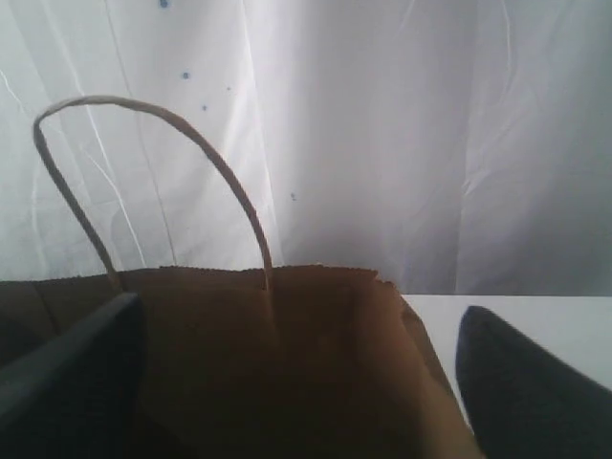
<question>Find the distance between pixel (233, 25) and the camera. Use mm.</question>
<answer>I'd say 474 mm.</answer>
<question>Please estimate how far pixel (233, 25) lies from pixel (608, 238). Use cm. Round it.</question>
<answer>Around 51 cm.</answer>
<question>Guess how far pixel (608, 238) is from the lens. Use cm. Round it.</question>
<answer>Looks like 58 cm.</answer>
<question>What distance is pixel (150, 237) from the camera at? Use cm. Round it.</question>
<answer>Approximately 69 cm.</answer>
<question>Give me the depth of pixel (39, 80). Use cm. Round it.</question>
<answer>That's 55 cm.</answer>
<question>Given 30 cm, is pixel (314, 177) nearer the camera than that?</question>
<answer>No</answer>
